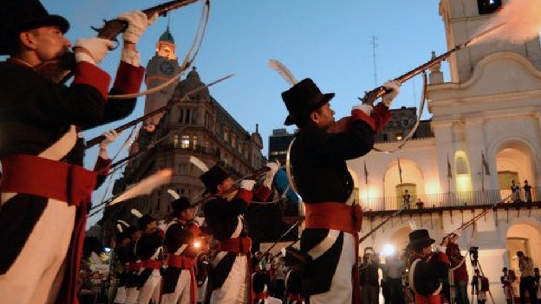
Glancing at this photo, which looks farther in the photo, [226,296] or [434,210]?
[434,210]

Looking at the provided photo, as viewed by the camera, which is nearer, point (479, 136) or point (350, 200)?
point (350, 200)

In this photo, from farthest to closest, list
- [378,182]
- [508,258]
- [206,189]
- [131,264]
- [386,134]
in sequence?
[386,134] → [378,182] → [508,258] → [131,264] → [206,189]

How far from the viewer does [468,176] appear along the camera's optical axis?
1156 inches

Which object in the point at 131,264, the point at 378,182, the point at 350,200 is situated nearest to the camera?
the point at 350,200

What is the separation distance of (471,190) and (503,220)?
110 inches

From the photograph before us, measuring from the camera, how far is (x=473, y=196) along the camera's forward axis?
2841cm

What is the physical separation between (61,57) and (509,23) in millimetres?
6573

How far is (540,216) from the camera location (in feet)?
87.5

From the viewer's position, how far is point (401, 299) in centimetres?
1825

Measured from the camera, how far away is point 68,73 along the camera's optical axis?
3.01 meters

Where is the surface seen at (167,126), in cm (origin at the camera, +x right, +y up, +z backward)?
(-1275, 332, -5781)

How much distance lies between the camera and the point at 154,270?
9022 millimetres

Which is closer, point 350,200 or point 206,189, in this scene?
point 350,200

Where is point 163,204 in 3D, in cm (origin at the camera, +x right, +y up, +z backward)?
(-1236, -607, -5480)

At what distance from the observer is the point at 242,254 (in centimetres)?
603

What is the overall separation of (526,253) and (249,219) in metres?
20.8

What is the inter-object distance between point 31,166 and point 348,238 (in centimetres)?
235

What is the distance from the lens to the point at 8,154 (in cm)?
258

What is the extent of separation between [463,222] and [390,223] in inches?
195

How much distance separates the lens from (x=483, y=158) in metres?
28.6

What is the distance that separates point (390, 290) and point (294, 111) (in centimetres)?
1658

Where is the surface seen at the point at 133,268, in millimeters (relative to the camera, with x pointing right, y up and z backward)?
(-2760, -2359, -9684)
